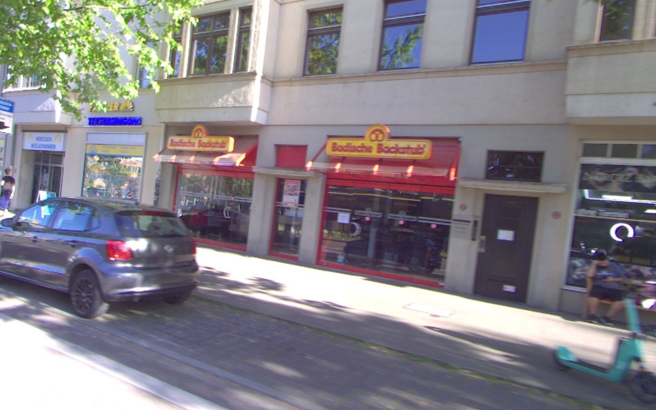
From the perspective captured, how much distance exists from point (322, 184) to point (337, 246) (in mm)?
3193

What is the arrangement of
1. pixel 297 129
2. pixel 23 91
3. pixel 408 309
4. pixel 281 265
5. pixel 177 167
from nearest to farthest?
pixel 408 309, pixel 281 265, pixel 297 129, pixel 177 167, pixel 23 91

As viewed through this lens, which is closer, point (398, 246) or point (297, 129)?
point (297, 129)

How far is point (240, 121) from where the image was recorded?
12972 millimetres

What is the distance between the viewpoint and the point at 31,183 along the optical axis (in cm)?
2033

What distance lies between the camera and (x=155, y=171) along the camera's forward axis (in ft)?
51.0

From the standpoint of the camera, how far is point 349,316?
722cm

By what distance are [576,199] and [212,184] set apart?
11893mm

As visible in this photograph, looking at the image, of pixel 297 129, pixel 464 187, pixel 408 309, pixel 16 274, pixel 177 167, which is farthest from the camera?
pixel 177 167

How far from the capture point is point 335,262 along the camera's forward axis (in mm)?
14178

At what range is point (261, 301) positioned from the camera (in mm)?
7552

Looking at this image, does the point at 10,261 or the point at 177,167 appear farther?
the point at 177,167

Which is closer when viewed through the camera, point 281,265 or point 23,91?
point 281,265

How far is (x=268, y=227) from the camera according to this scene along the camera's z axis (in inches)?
521

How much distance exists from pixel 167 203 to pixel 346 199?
786cm

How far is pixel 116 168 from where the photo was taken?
18.8m

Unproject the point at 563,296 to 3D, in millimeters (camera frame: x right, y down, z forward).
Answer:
(4750, 1781, 9477)

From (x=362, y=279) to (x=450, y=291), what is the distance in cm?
202

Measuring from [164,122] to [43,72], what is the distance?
5127 mm

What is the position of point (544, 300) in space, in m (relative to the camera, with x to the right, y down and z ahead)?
(4.39, 1.87, 9.52)

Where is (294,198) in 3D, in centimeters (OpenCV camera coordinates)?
(-95, -19, 1305)

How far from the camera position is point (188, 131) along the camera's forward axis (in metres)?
14.9

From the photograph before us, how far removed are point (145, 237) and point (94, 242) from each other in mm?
608
